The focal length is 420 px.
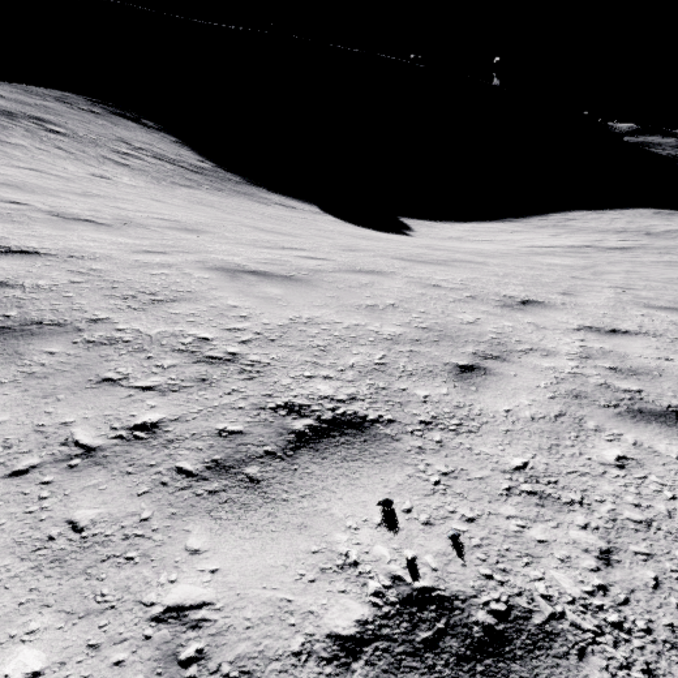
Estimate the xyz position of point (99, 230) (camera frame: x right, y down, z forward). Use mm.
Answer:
(-3675, -1691, 6575)

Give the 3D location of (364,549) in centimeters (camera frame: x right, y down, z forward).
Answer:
(9, 72, 146)

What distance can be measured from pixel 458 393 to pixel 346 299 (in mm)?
1945

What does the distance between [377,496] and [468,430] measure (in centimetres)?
77

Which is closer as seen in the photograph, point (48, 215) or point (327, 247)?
point (48, 215)

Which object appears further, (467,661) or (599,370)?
(599,370)

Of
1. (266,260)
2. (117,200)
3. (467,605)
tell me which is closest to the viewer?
(467,605)

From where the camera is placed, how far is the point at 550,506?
172cm

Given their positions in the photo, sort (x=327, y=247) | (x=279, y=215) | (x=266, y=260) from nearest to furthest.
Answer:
(x=266, y=260), (x=327, y=247), (x=279, y=215)

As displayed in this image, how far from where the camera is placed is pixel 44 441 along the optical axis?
1793 millimetres

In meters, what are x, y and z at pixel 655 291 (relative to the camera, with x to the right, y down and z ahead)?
(5.86, -0.89, 7.45)

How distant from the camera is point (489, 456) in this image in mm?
2023

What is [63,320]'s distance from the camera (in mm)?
2940

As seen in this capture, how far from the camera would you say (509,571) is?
141 centimetres

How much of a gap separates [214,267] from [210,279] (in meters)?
0.51

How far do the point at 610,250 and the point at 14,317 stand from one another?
20687 mm

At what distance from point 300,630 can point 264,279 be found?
12.4 feet

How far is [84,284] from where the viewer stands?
3.67 metres

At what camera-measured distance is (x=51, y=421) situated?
1916mm

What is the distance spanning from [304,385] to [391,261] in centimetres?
545

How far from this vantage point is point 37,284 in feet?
11.6

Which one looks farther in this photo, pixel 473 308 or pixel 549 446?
pixel 473 308

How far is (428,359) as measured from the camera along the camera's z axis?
3.11 metres
